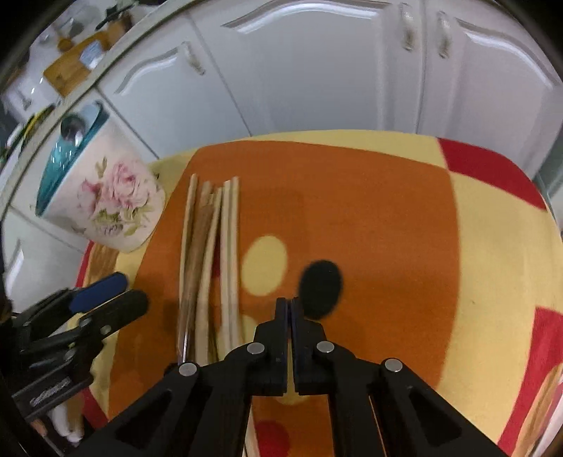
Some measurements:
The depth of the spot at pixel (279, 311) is 0.11m.
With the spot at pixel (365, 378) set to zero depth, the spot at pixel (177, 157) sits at 0.18m.
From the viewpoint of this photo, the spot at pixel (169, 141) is 0.63m away.
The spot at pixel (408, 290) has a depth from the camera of 0.11m.
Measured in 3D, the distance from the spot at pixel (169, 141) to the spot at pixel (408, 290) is 0.82m.
